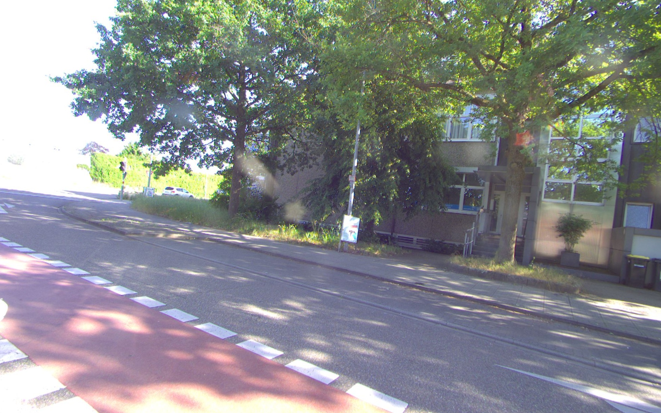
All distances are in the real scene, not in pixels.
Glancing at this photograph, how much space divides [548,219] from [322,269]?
506 inches

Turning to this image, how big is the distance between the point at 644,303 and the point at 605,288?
170 cm

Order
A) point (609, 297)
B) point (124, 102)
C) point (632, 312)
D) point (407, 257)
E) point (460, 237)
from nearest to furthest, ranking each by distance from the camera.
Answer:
point (632, 312) → point (609, 297) → point (407, 257) → point (124, 102) → point (460, 237)

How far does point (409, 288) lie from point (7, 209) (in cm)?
1610

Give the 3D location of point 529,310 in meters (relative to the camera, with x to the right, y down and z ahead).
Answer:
(3.97, 2.00, 6.87)

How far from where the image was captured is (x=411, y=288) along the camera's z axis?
8.07 meters

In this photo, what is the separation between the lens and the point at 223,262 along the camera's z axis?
8.76 meters

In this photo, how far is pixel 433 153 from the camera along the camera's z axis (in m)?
14.3

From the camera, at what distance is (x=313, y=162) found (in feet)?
73.2

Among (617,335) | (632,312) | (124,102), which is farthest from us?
(124,102)

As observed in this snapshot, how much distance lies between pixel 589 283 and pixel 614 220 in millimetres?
5886

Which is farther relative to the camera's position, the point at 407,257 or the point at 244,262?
the point at 407,257

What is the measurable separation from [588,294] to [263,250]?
911 cm

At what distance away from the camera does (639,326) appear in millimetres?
6523

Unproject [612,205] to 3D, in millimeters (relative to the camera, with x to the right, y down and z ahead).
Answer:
(12385, -17, 15188)

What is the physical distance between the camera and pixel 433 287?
8.14 meters

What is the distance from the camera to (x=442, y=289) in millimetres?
8058

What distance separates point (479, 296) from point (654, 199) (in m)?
13.1

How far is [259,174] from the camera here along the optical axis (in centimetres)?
2337

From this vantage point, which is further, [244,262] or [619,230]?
[619,230]

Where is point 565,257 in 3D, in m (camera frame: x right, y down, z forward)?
(9.58, 1.98, 14.10)

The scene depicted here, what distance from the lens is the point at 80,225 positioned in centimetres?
1238
